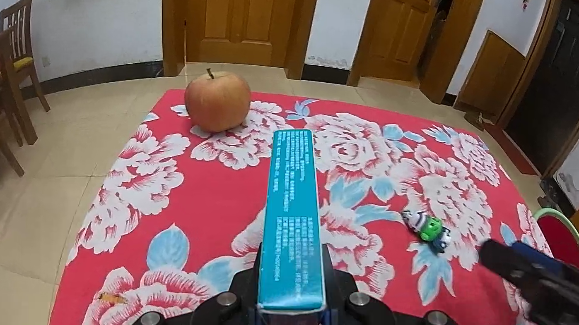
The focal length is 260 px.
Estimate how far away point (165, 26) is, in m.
1.245
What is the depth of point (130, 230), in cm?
16.3
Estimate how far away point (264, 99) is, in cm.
33.0
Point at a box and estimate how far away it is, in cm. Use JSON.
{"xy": [291, 284], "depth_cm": 7.4}
